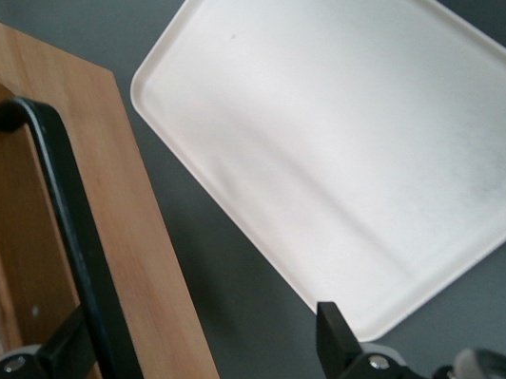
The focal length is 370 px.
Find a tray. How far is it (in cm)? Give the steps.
Position in the image: (351, 121)
Edge pixels: (229, 214), (455, 15)
Apparent size = sqrt((455 - 229)**2 + (214 - 15)**2) = 301 px
Real size ~ 27.5 cm
Distance from the camera = focal length * real size / apparent size = 370 * 27.5 / 301 = 33.8 cm
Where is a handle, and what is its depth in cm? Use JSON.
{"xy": [112, 343], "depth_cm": 11.8}
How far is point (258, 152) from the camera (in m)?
0.384
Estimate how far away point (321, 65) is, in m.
0.356
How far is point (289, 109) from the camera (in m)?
0.370
